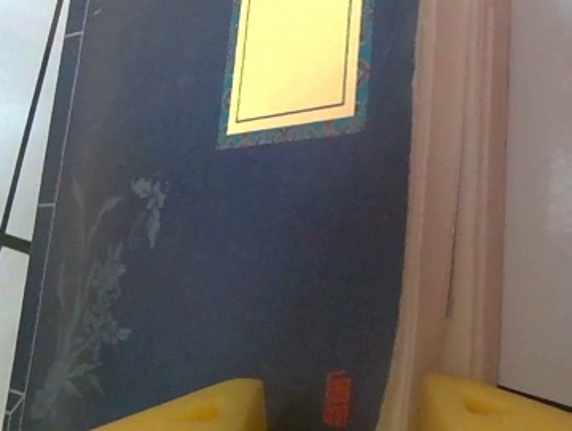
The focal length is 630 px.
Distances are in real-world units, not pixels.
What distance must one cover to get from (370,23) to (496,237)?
0.129 ft

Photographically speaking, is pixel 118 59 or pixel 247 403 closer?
pixel 247 403

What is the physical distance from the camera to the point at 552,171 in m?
0.10

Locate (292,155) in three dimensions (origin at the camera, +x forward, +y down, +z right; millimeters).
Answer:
(106, -10, 1)

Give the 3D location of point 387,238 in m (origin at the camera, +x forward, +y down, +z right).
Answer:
(0.092, 0.003, 0.015)

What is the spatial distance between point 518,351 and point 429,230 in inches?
1.01

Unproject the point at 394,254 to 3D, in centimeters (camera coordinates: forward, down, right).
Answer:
(9.1, 0.6, 1.6)

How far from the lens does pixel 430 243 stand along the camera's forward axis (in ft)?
0.30

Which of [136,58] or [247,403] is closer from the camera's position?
[247,403]

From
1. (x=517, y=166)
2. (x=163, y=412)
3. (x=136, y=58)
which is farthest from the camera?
(x=136, y=58)

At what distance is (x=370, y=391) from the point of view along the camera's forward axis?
0.299 feet

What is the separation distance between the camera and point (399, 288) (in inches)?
3.54

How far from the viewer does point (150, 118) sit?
13.8cm

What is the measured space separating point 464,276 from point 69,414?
9.5cm

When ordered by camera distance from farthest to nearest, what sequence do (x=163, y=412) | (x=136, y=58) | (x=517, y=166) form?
(x=136, y=58) > (x=517, y=166) > (x=163, y=412)

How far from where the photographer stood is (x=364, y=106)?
0.10m

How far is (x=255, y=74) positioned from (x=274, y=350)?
49 mm

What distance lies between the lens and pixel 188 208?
12.3 cm

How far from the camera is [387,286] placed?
9.1cm

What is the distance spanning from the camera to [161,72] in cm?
13.8

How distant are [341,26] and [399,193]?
1.21 inches

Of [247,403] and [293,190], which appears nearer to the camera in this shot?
[247,403]
